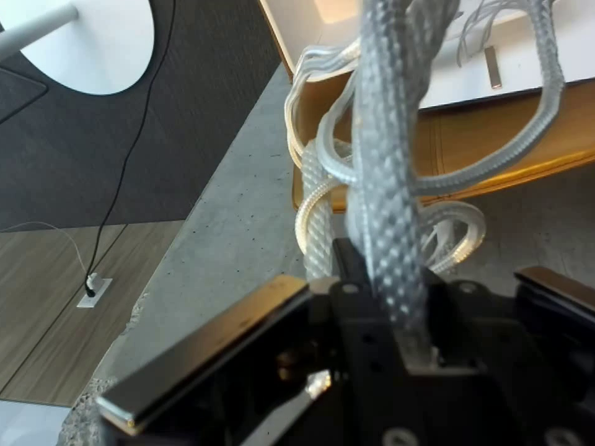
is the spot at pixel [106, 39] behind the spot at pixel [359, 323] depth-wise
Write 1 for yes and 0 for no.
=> 1
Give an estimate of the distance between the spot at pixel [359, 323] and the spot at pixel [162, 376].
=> 0.04 m
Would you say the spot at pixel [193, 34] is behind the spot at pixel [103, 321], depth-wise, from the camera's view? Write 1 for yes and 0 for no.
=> 0
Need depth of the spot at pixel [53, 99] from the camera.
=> 1.74 m
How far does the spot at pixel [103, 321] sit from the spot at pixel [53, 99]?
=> 0.87 m
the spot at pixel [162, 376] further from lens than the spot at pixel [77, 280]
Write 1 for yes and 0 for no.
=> 0
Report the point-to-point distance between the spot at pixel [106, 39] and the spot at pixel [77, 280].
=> 0.97 m
